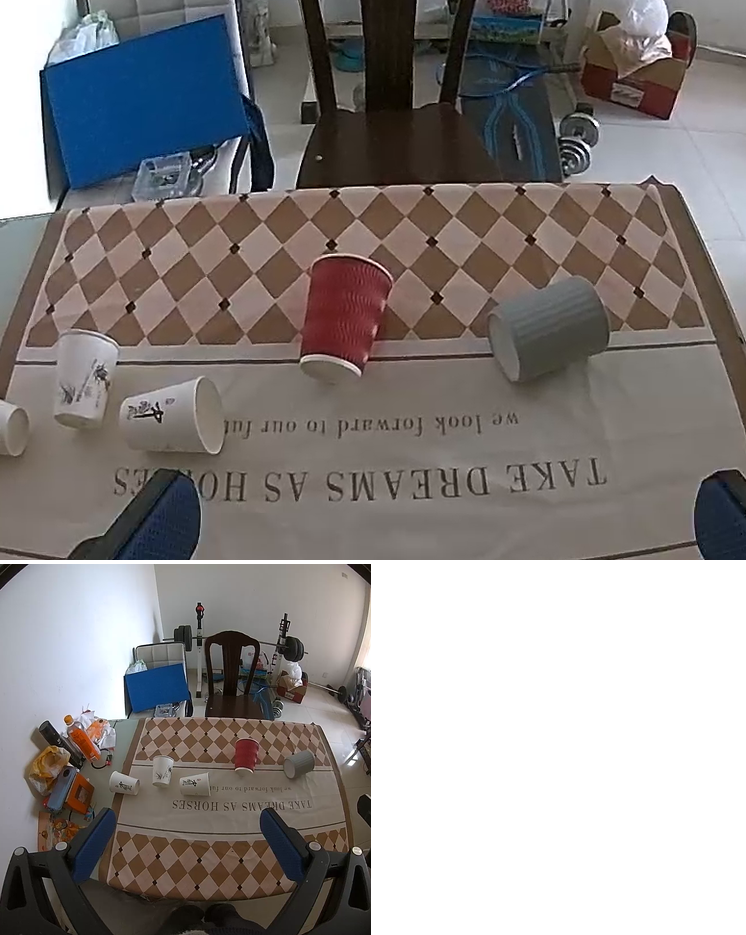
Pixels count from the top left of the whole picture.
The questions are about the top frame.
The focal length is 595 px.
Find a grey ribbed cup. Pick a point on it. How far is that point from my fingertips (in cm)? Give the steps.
Where the fingertips would meet: pixel (452, 467), depth ~ 12.9 cm
Grey ribbed cup: pixel (546, 327), depth ~ 55.5 cm
Forward = object depth - fingertip depth = 55.5 - 12.9 = 42.6 cm
Right of the fingertips ~ 9.3 cm
Down from the fingertips ~ -1.4 cm
Distance = sqrt(forward**2 + right**2 + down**2) = sqrt(42.6**2 + 9.3**2 + (-1.4)**2) = 43.6 cm
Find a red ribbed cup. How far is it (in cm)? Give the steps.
Location: (345, 312)
Opposite edges: (338, 370), (353, 255)
Size in the image = sqrt((353 - 338)**2 + (370 - 255)**2) = 116 px
Actual size ~ 11.6 cm
Distance = focal length * actual size / size in the image = 595 * 11.6 / 116 = 59.5 cm
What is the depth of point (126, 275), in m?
0.657
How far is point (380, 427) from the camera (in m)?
0.568
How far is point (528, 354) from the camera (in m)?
0.553
